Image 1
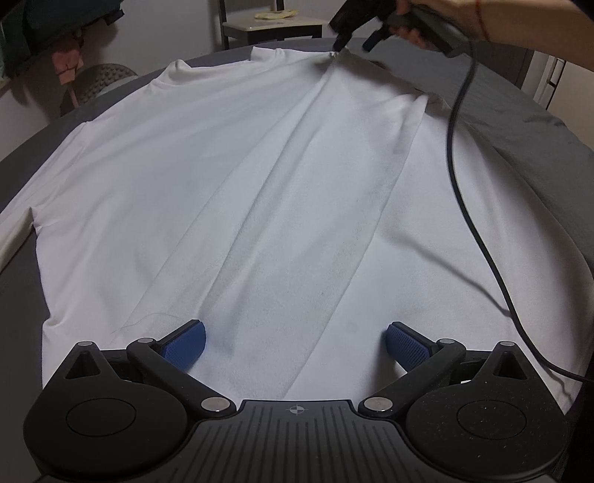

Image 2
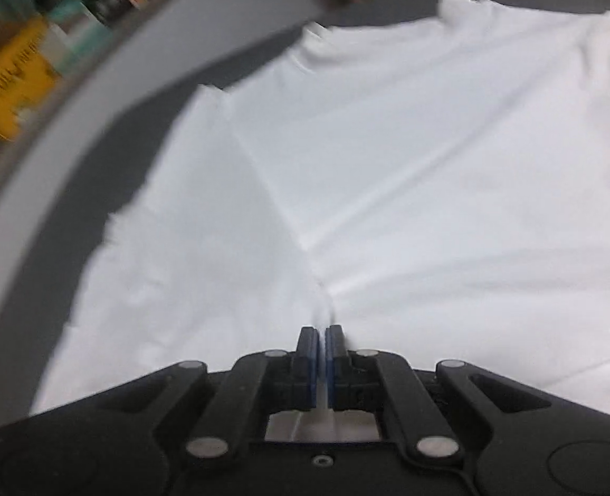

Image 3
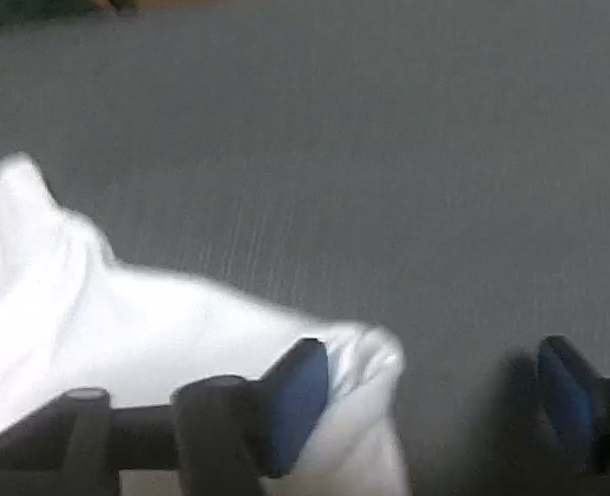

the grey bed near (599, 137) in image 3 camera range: 0.18 meters
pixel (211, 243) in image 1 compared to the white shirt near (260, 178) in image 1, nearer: pixel (211, 243) in image 1
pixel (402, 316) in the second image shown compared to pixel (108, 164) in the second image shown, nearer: pixel (402, 316) in the second image shown
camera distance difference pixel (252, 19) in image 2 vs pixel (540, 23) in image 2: 0.90 meters
